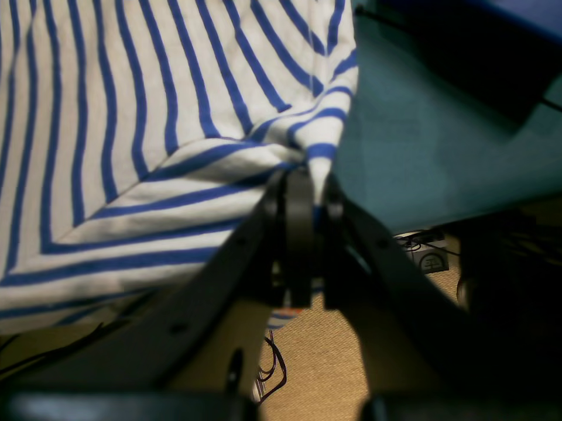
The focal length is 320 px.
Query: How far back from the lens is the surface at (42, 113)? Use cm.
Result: around 22.4 cm
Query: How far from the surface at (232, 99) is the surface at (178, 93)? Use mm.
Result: around 34 mm
